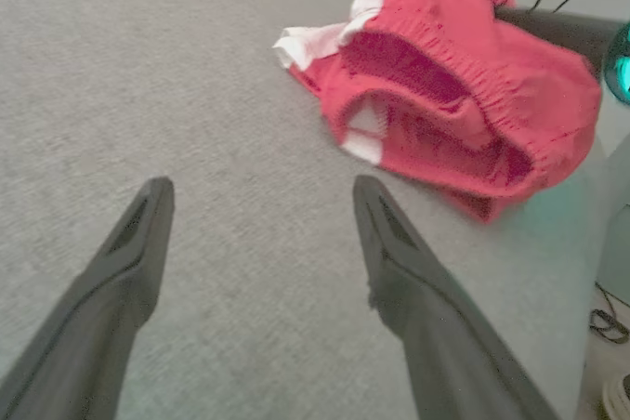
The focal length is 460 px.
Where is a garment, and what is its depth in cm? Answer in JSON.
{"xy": [459, 100], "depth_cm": 21.4}
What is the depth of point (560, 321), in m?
0.194
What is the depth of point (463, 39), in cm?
22.2
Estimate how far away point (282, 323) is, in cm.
14.5
